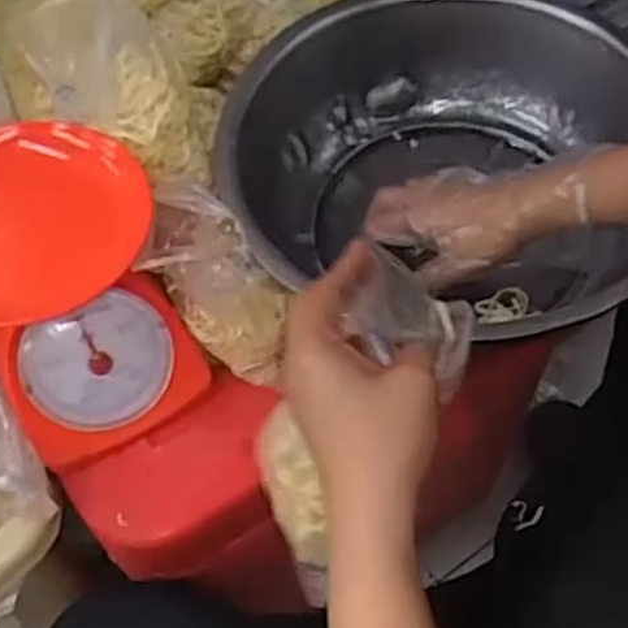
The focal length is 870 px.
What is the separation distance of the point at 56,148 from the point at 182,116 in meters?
0.09

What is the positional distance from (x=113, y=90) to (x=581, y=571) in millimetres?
538

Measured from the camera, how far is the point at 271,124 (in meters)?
0.77

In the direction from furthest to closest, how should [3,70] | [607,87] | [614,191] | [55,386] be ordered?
[607,87], [3,70], [55,386], [614,191]

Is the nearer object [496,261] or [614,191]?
[614,191]

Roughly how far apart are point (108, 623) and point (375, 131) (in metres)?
0.48

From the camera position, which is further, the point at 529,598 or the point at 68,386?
the point at 529,598

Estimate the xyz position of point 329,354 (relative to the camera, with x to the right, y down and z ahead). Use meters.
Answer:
(0.008, 0.020, 0.417)

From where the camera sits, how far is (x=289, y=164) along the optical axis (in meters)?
0.78

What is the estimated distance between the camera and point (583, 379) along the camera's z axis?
1.27m

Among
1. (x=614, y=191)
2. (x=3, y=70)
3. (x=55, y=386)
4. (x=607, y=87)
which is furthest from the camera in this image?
(x=607, y=87)

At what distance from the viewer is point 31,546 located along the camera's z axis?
0.62 meters

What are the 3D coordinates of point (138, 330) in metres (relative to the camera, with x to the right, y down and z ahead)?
(-0.129, 0.014, 0.654)

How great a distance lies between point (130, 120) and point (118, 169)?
7.5cm

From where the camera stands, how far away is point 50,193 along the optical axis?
0.59 metres

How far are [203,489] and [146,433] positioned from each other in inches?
2.40

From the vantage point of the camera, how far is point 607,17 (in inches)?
32.46

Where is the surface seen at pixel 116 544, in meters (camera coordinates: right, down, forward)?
(-0.147, 0.172, 0.644)

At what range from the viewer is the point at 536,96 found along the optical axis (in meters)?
0.79

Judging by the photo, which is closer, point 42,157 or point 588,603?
point 42,157

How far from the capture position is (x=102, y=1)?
2.160ft

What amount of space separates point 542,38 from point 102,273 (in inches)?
17.70

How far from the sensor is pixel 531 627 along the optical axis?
0.71m
